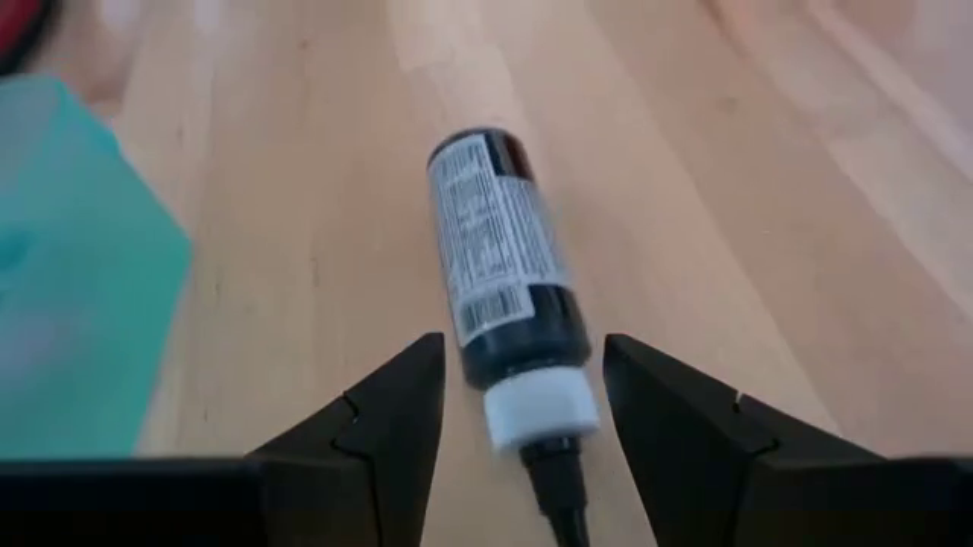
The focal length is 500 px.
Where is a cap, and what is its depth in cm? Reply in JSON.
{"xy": [540, 411], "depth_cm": 11.1}
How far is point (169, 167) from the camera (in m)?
0.21
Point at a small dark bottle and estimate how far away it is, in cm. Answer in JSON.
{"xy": [502, 251], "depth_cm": 12.8}
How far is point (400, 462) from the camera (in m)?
0.07
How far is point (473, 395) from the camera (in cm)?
14.4
